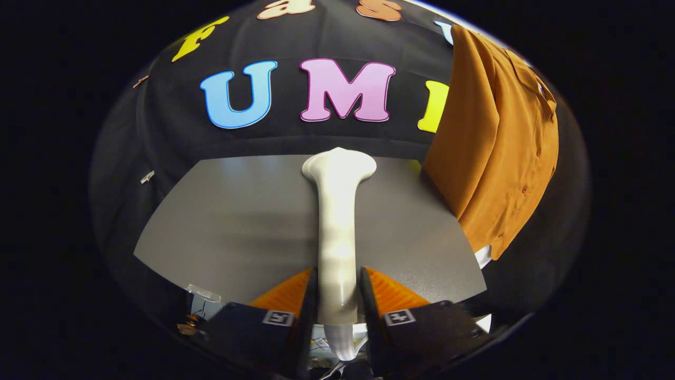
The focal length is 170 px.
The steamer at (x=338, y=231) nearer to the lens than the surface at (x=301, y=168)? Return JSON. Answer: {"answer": true}
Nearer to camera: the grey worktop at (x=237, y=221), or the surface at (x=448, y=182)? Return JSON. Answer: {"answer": "grey worktop at (x=237, y=221)"}
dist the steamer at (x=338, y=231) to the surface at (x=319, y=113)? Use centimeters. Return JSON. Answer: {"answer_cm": 57.9}
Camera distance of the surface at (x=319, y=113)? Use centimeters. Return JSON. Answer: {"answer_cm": 57.3}
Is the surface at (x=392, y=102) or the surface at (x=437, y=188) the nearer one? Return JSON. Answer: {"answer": "surface at (x=437, y=188)"}
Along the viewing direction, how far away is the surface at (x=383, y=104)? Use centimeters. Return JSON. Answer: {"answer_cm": 58.5}
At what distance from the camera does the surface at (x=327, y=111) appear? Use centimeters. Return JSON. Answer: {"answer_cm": 57.5}
